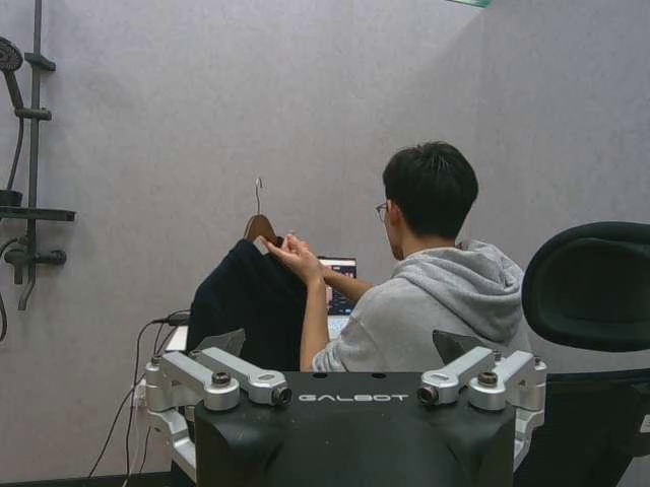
Is the distance from the camera to the spot at pixel (406, 198) greater than the distance to the spot at pixel (71, 442)? (yes/no)

no

Q: distance between the spot at pixel (184, 110) and the spot at pixel (110, 303)?

83 centimetres

What's the camera's distance to the spot at pixel (541, 138)?

146 centimetres

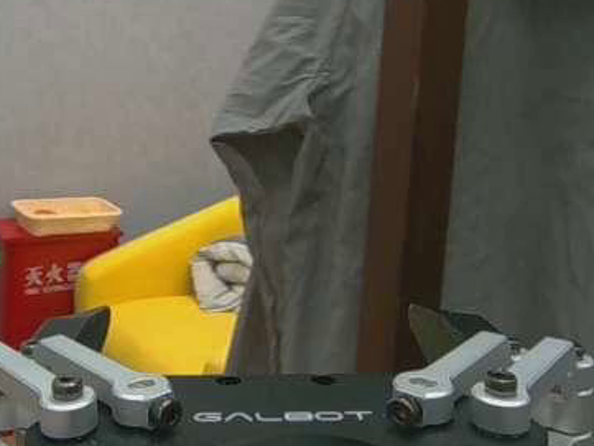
Is the distance from the camera to the spot at pixel (162, 208) greater than the distance to the spot at pixel (236, 270)? (yes/no)

yes

Q: distance between the spot at pixel (162, 208) and the spot at pixel (139, 320)?

55 centimetres

What's the camera's distance to the spot at pixel (124, 168)?

213 centimetres

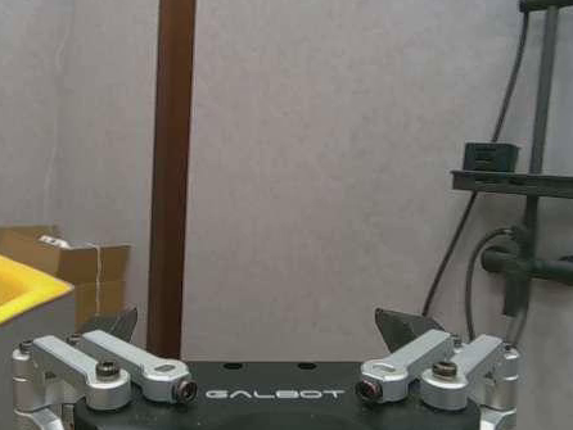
Is the distance from the camera to the spot at pixel (174, 280) greater than the distance to the spot at pixel (210, 27)? (yes/no)

no

Q: distance between the spot at pixel (544, 166) and the spot at pixel (210, 27)?

110 centimetres

What's the camera's distance to the spot at pixel (464, 299)?

119 centimetres

